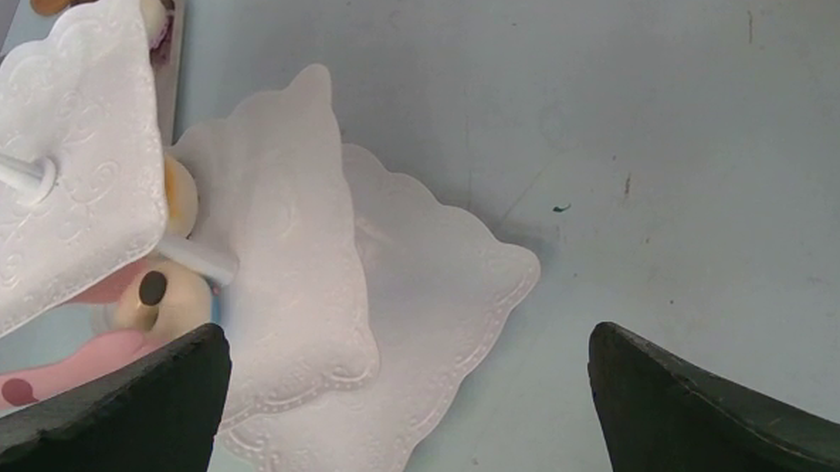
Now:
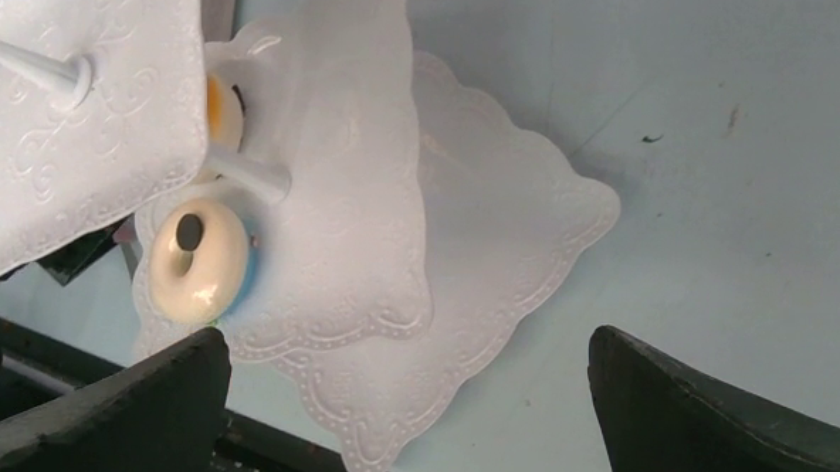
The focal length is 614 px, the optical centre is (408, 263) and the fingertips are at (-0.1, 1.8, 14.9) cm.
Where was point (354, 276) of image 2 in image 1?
[305, 342]
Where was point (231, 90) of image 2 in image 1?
[188, 175]
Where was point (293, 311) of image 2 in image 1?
[248, 382]
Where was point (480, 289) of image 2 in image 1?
[423, 354]
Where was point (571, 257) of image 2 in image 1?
[501, 316]
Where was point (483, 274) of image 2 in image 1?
[424, 339]
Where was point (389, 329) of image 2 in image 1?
[342, 383]
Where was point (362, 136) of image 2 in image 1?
[302, 216]
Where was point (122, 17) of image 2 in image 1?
[84, 122]
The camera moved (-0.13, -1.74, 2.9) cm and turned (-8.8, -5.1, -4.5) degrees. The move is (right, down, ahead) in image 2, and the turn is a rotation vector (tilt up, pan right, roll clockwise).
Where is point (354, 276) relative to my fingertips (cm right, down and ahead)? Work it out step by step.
Same point in image 1: (305, 342)
Lens distortion: small
Without the rotation = (305, 342) rotated by (8.8, 5.1, 4.5) degrees = (359, 241)
Parallax in y = 241 − 276 = -35 px
Pixels from centre = 241 − 263 = -22 px
Depth = (focal length × move down − pixels from centre × move ahead) / parallax = (614 × (-1.74) − (-22) × 2.9) / (-35) = (-1068.36 − (-63.8)) / (-35) = -1004.56 / (-35) = 28.7 cm
Right of the camera = (x − centre x) × depth / focal length = (354 − 408) × 28.7 / 614 = -2.5 cm
Down from the camera = (y − centre y) × depth / focal length = (276 − 263) × 28.7 / 614 = 0.6 cm
From the fingertips = (right, down, depth) − fingertips = (-2.5, 0.6, 28.7) − (-0.1, 1.8, 14.9) = (-2.4, -1.2, 13.8) cm
If I closed now, would that point be between the fingertips? no
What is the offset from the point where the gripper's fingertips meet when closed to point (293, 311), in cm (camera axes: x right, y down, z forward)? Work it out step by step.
Same point in image 1: (248, 382)
Lens distortion: small
Without the rotation = (248, 382) rotated by (8.8, 5.1, 4.5) degrees = (302, 275)
Parallax in y = 275 − 311 = -36 px
Pixels from centre = 275 − 263 = 12 px
Depth = (focal length × move down − pixels from centre × move ahead) / parallax = (614 × (-1.74) − 12 × 2.9) / (-36) = (-1068.36 − 34.8) / (-36) = -1103.16 / (-36) = 30.6 cm
Right of the camera = (x − centre x) × depth / focal length = (293 − 408) × 30.6 / 614 = -5.7 cm
Down from the camera = (y − centre y) × depth / focal length = (311 − 263) × 30.6 / 614 = 2.4 cm
From the fingertips = (right, down, depth) − fingertips = (-5.7, 2.4, 30.6) − (-0.1, 1.8, 14.9) = (-5.6, 0.6, 15.7) cm
If I closed now, would that point be between the fingertips? no
